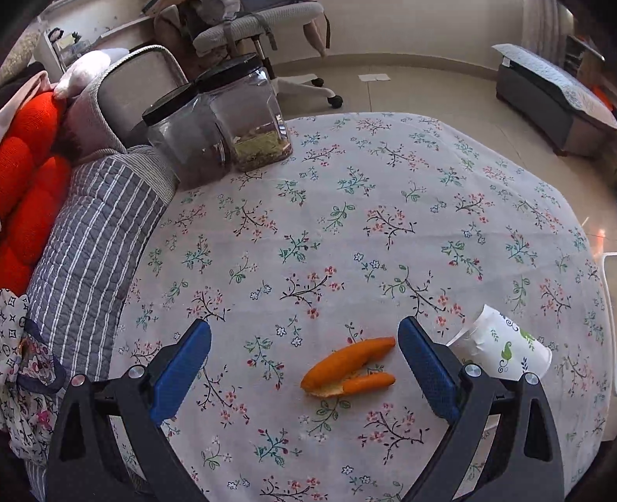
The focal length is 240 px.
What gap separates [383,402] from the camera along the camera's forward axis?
6.24 inches

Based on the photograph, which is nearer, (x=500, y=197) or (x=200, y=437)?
(x=200, y=437)

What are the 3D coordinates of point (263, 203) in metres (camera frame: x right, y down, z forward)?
(-0.057, -0.061, 0.297)

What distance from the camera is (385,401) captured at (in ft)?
0.519

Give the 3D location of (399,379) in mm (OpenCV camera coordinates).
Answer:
(75, 104, 165)

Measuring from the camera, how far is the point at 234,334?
21.6 centimetres

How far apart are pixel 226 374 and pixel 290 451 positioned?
0.094 metres

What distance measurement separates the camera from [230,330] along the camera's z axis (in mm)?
218

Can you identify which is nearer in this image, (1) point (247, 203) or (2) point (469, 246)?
(2) point (469, 246)

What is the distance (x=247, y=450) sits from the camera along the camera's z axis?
0.503 ft

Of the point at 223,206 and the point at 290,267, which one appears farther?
the point at 223,206

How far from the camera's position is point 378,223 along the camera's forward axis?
0.246 meters

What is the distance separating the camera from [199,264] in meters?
0.270

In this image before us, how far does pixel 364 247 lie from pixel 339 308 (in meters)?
0.067

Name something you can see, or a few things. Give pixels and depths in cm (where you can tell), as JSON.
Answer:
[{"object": "white paper cup", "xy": [504, 349]}, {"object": "striped cushion", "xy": [95, 239]}, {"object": "floral tablecloth", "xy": [348, 216], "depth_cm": 25.9}, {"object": "orange peel", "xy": [348, 368], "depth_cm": 16.6}]

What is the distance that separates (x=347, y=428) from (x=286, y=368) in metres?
0.075

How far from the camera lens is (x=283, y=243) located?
0.260m

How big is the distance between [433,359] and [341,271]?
15.2 centimetres
